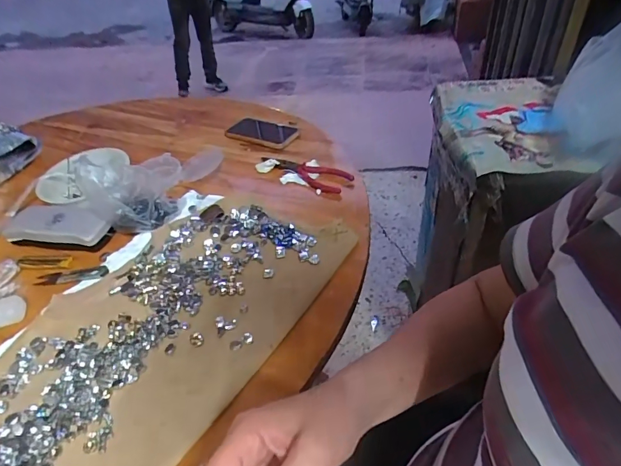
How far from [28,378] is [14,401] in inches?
0.95

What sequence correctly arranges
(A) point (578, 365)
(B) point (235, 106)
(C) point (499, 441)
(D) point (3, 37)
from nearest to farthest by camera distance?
(A) point (578, 365)
(C) point (499, 441)
(B) point (235, 106)
(D) point (3, 37)

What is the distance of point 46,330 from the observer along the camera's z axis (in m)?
0.469

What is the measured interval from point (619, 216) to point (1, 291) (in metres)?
0.640

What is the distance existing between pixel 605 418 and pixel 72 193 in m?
0.706

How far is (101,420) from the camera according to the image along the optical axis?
1.285 feet

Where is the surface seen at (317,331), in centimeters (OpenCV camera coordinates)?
(0.7, 11.0, 45.6)

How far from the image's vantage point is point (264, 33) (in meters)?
2.375

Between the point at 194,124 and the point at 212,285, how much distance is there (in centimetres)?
41.9

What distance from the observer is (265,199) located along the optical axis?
0.630 meters

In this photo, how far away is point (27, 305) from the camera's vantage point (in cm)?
50.8

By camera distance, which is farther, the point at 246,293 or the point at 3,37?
the point at 3,37

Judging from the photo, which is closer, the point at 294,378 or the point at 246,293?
the point at 294,378

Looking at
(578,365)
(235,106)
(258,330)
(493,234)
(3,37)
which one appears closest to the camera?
(578,365)

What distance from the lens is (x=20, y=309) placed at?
0.490 metres

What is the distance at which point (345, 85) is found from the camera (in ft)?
8.036

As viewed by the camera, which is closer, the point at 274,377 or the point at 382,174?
the point at 274,377

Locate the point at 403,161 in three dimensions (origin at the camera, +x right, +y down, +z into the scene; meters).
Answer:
(0.411, -0.315, 1.809)

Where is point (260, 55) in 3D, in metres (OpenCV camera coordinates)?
(-0.306, -1.089, 2.510)

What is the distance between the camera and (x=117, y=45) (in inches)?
59.25

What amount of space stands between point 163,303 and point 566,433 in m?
0.417

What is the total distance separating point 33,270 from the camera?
0.561 meters

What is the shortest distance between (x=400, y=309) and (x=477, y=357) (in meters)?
0.982
